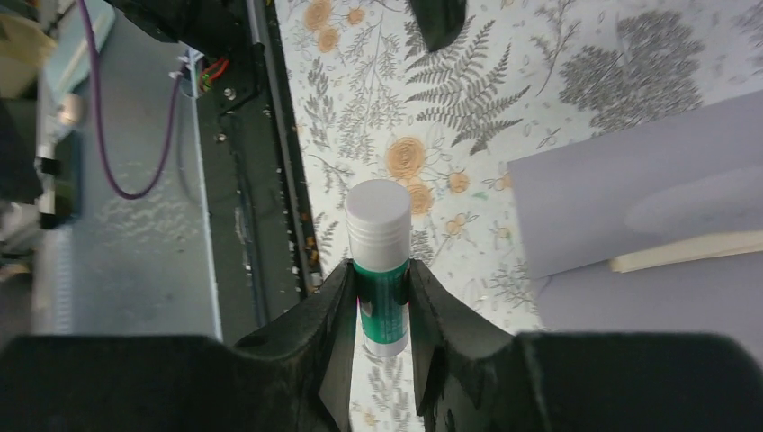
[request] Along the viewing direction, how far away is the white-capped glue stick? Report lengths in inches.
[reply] 4.5 inches
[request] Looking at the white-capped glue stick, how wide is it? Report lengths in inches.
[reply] 0.7 inches
